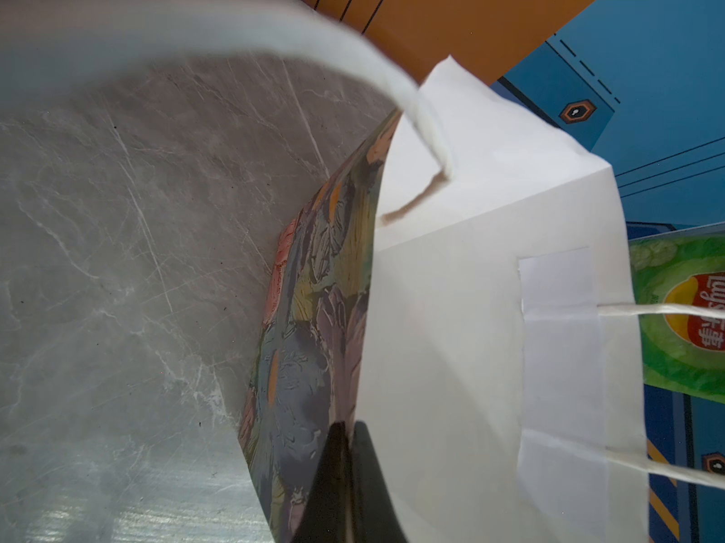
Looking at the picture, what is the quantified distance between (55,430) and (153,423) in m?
0.07

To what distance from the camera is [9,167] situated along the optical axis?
0.802 ft

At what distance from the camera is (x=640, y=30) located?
14.87 inches

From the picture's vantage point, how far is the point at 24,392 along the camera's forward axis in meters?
0.23

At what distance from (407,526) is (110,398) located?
0.873ft

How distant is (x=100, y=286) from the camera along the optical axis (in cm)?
26.5

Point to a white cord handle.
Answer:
(700, 310)

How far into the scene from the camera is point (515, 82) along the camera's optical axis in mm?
470

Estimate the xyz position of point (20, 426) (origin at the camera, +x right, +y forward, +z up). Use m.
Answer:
(-0.273, 0.231, -0.116)

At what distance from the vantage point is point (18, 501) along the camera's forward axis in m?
0.23

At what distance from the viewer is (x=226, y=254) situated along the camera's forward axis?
0.32 meters

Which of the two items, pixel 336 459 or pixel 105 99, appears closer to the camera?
pixel 336 459

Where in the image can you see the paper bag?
(442, 338)

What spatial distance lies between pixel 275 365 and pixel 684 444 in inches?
33.90

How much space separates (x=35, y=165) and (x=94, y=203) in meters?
0.05

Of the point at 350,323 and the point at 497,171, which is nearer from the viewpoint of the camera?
the point at 350,323

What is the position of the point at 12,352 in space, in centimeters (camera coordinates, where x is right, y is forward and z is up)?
(-28.2, 23.3, -6.1)

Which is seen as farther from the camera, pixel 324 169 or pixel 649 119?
pixel 649 119

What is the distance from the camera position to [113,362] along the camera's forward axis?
0.865ft
